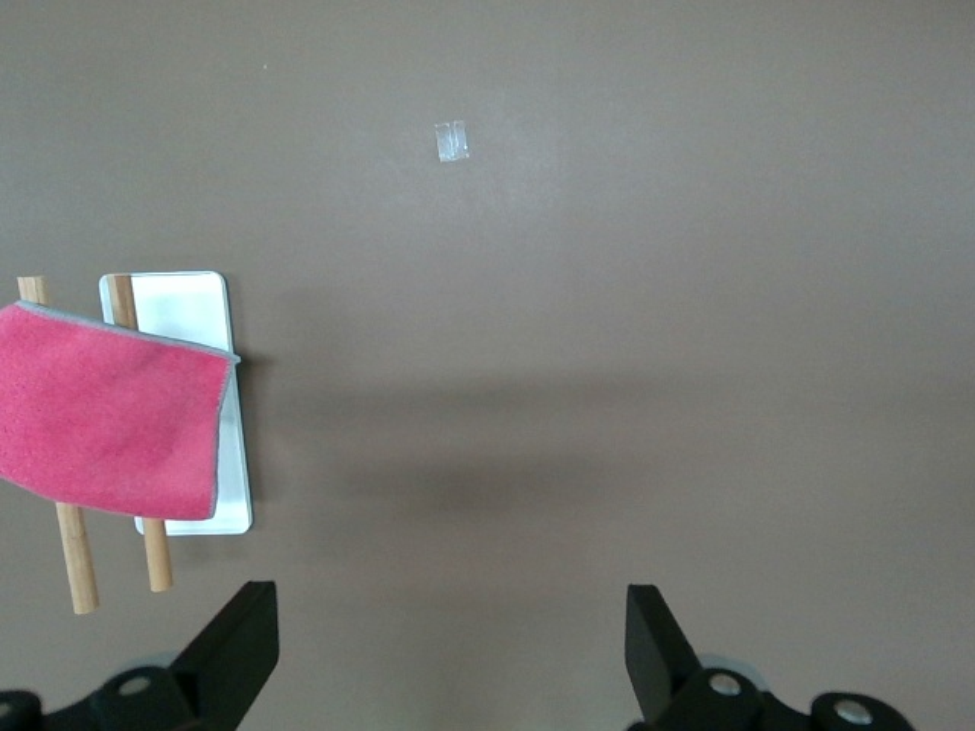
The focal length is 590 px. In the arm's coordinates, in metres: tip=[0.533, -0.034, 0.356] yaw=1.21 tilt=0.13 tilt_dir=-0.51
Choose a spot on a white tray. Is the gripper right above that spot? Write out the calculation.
White tray: at (180, 305)
Spot straight below the gripper: (488, 354)
Offset right in the image: about -0.266 m
Offset up in the image: about 0.049 m
Image right, in the arm's axes = (cos(yaw), sin(yaw)) = (cos(1.21), sin(1.21)) = (0.353, 0.936)
Image up, in the arm's axes = (-sin(yaw), cos(yaw)) = (-0.936, 0.353)
Move = offset right * image right + offset up * image up = -0.266 * (0.353, 0.936) + 0.049 * (-0.936, 0.353) = (-0.140, -0.232) m
New position = tip + move = (0.533, -0.034) + (-0.140, -0.232) = (0.393, -0.266) m
Distance to move = sqrt((-0.140)^2 + (-0.232)^2) = 0.271 m
Lined up (within 0.02 m)? 0.271 >= 0.02, so no
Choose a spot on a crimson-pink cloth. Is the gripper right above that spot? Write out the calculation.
Crimson-pink cloth: at (110, 410)
Spot straight below the gripper: (488, 354)
Offset right in the image: about -0.255 m
Offset up in the image: about -0.010 m
Image right, in the arm's axes = (cos(yaw), sin(yaw)) = (cos(1.21), sin(1.21)) = (0.353, 0.936)
Image up, in the arm's axes = (-sin(yaw), cos(yaw)) = (-0.936, 0.353)
Move = offset right * image right + offset up * image up = -0.255 * (0.353, 0.936) + (-0.010) * (-0.936, 0.353) = (-0.081, -0.242) m
New position = tip + move = (0.533, -0.034) + (-0.081, -0.242) = (0.452, -0.276) m
Distance to move = sqrt((-0.081)^2 + (-0.242)^2) = 0.255 m
Lined up (within 0.02 m)? 0.255 >= 0.02, so no
